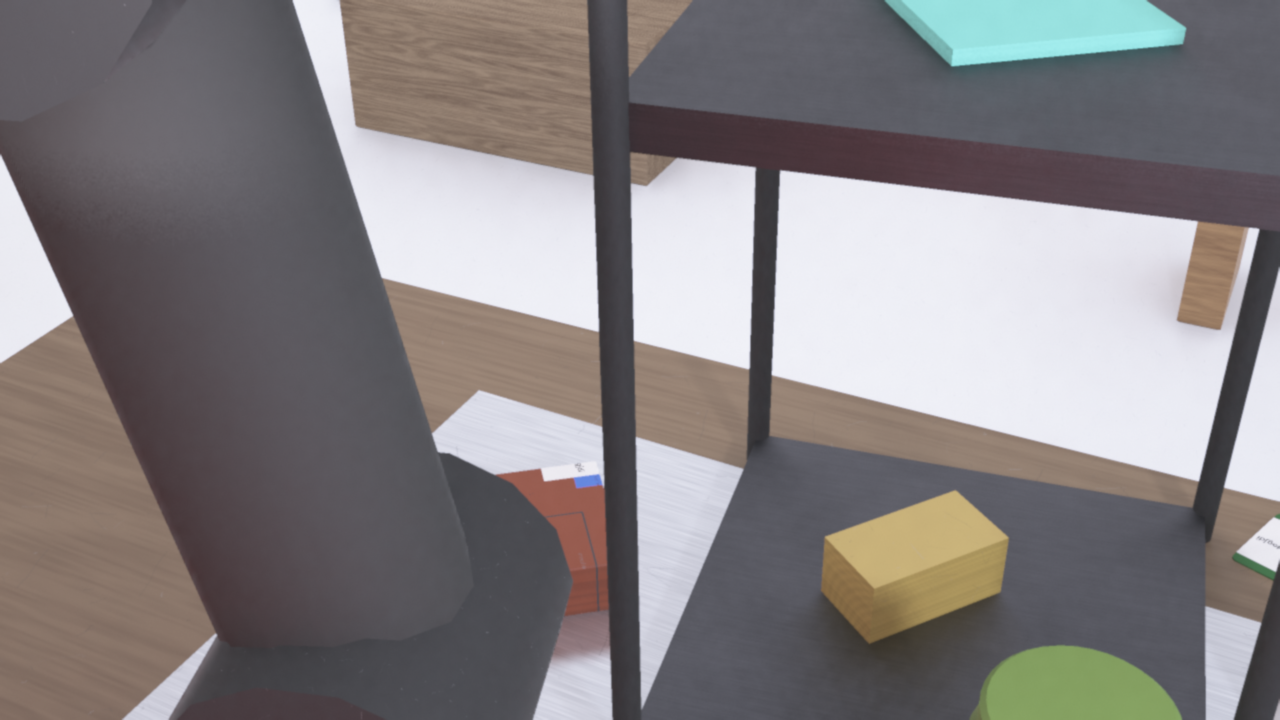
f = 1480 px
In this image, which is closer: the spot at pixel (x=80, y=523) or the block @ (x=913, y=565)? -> the block @ (x=913, y=565)
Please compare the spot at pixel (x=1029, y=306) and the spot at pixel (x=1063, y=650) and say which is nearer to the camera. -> the spot at pixel (x=1063, y=650)
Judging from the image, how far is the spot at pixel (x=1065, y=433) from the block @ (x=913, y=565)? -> 53.4 in
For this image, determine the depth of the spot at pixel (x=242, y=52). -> 13.7 in
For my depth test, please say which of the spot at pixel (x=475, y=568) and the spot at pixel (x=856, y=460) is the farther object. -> the spot at pixel (x=856, y=460)
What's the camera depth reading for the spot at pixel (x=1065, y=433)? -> 77.8 in
